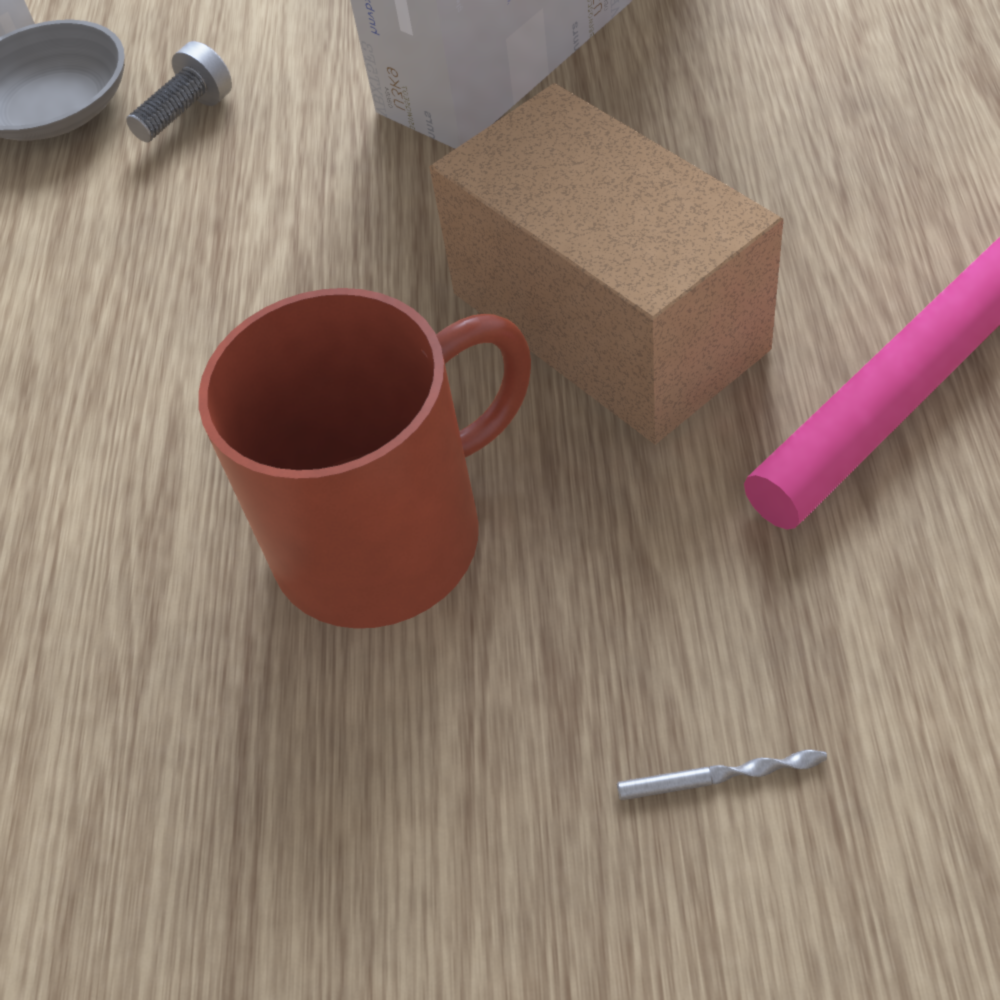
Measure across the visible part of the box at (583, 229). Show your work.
Real span: about 14.4 cm
Edges: (466, 141), (757, 360)
Span in the image = sqrt((757 - 466)^2 + (360 - 141)^2) = 364 px
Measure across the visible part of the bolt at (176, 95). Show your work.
Real span: about 5.7 cm
Edges: (134, 133), (220, 57)
Span in the image = sqrt((220 - 134)^2 + (133 - 57)^2) = 115 px
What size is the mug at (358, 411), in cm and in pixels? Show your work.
Real span: about 12.0 cm
Edges: (318, 619), (381, 293)
Span in the image = sqrt((381 - 318)^2 + (619 - 293)^2) = 332 px
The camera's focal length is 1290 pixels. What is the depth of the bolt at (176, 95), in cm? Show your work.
Distance = focal length * real span / span in the image = 1290 * 5.7 / 115 = 63.9 cm
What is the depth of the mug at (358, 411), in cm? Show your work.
Distance = focal length * real span / span in the image = 1290 * 12.0 / 332 = 46.6 cm
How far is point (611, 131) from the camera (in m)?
0.50
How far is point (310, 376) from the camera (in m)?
0.47
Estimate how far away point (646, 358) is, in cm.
46.4
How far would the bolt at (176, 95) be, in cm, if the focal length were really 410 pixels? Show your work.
Distance = focal length * real span / span in the image = 410 * 5.7 / 115 = 20.3 cm
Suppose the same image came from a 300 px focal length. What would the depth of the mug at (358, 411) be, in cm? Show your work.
Distance = focal length * real span / span in the image = 300 * 12.0 / 332 = 10.8 cm
